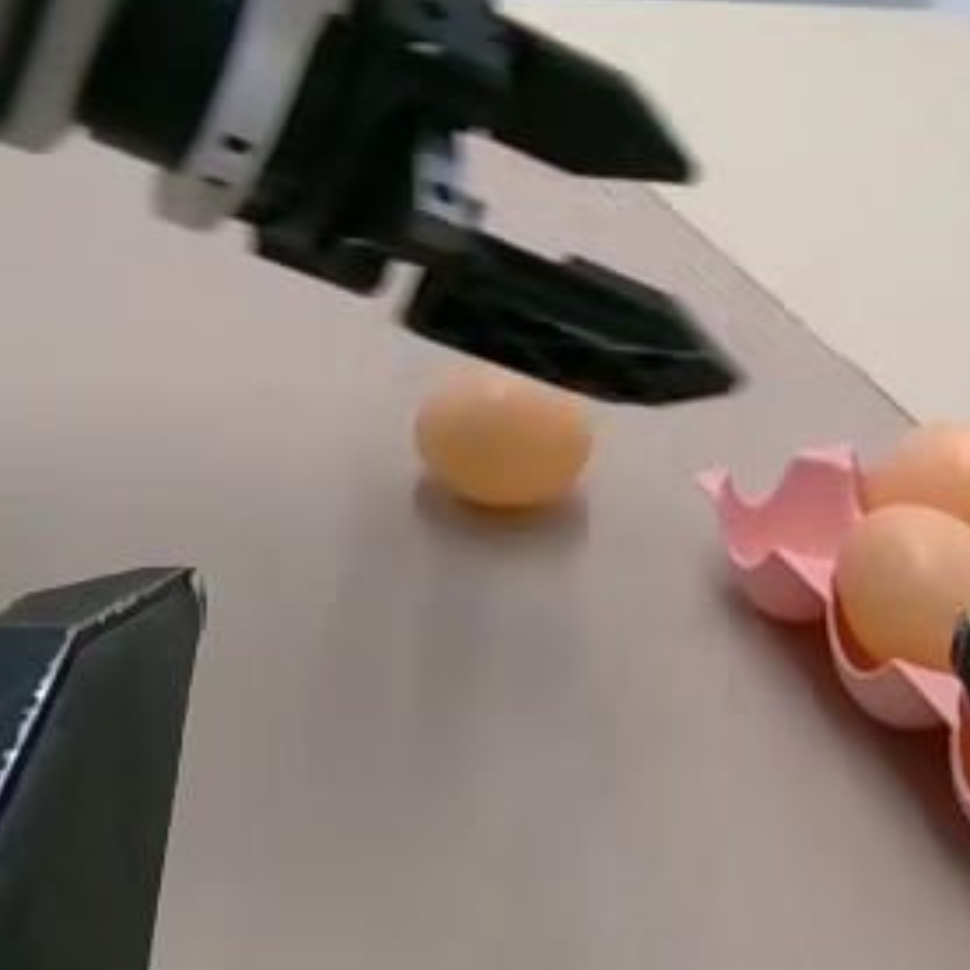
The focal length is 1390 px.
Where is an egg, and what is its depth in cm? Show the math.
Position in the image: (506, 432)
Opposite edges: (419, 415), (582, 469)
Apparent size = √((582 − 419)² + (469 − 415)²) = 172 px
Real size ≈ 4.7 cm
Distance from the camera = focal length × real size ÷ apparent size = 1390 × 4.7 ÷ 172 = 38.0 cm
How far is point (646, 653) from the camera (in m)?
0.355
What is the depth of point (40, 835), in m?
0.067
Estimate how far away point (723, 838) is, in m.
0.311
